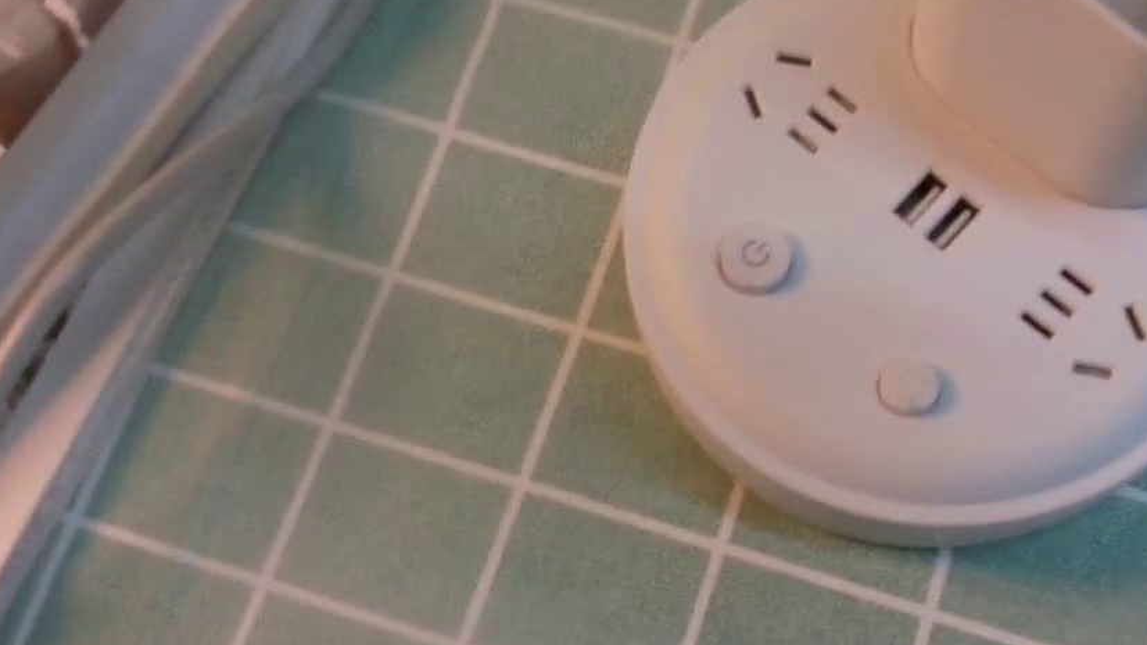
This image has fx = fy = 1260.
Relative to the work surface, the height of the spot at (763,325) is 1.1 inches.
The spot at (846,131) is 1.1 inches above the work surface.
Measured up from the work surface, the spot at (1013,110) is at 1.7 inches.
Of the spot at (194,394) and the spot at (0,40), the spot at (0,40) is higher.
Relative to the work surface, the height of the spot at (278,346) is 0.0 inches.
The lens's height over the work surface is 10.7 inches.
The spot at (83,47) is 1.5 inches above the work surface.
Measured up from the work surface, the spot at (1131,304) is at 1.0 inches.
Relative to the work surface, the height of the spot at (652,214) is 1.0 inches.
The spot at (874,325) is 1.1 inches above the work surface.
